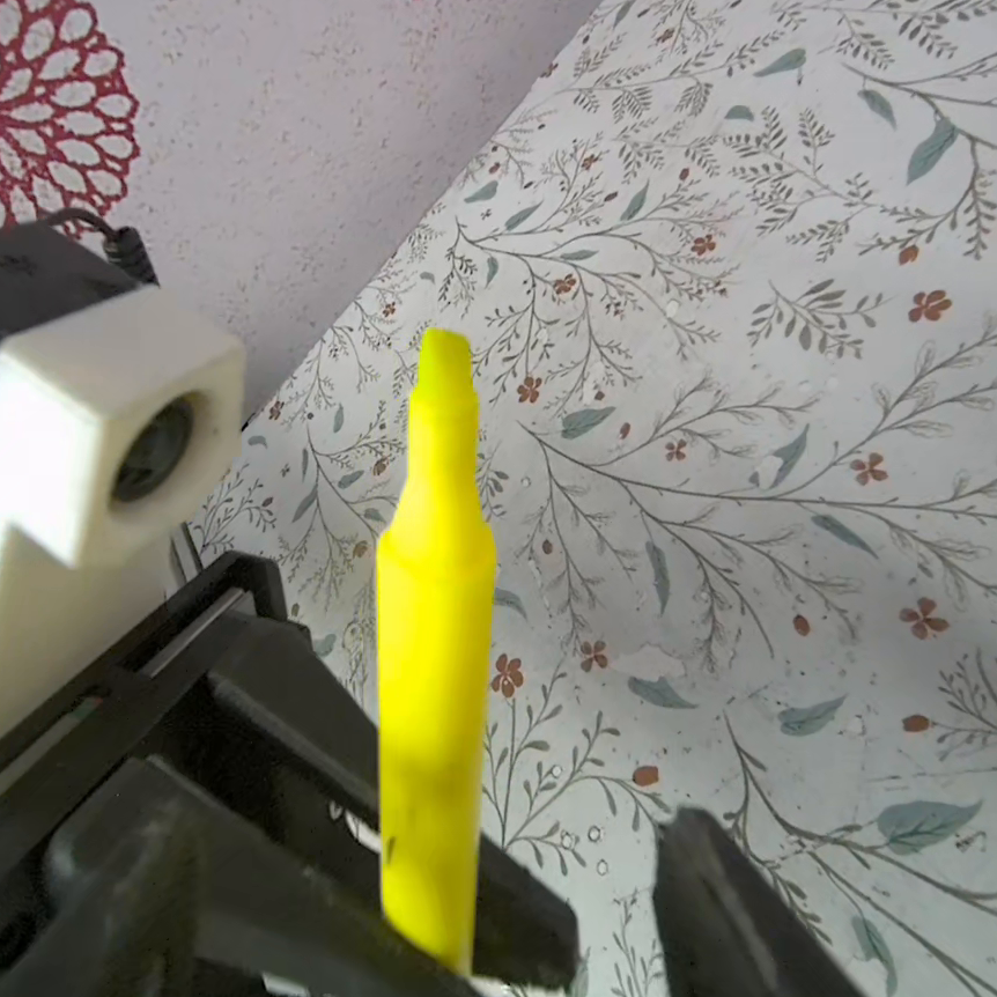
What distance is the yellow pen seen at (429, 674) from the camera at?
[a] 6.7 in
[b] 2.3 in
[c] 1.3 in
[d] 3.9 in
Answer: [d] 3.9 in
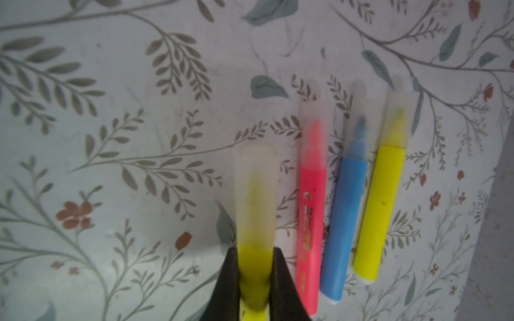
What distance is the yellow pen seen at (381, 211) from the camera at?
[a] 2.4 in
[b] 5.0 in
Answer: [b] 5.0 in
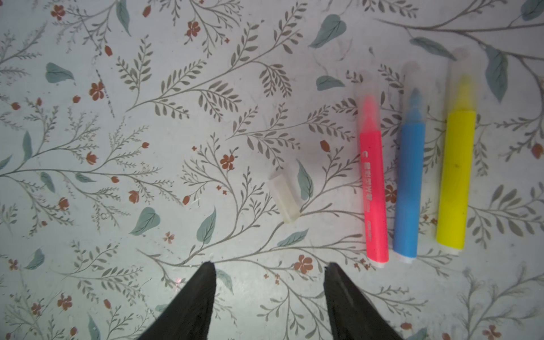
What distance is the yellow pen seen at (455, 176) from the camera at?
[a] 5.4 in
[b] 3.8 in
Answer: [a] 5.4 in
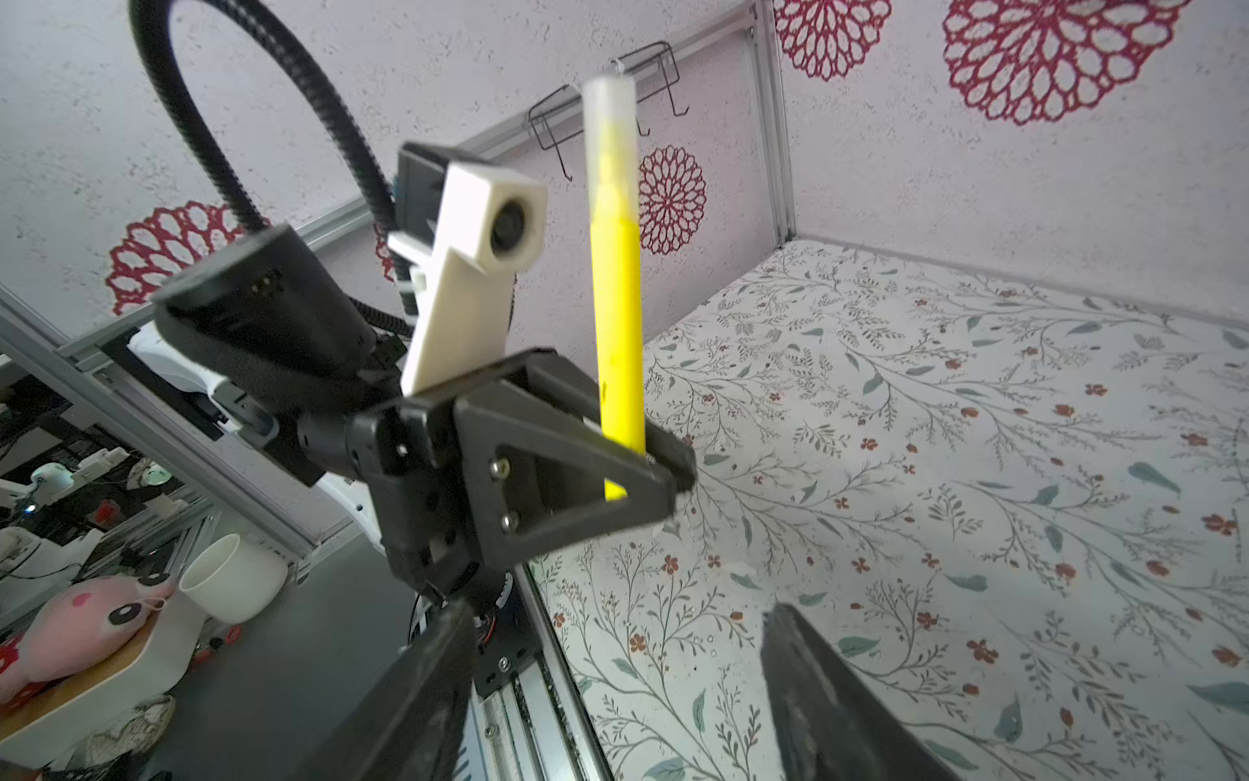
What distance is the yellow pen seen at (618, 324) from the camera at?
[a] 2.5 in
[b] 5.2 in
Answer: [b] 5.2 in
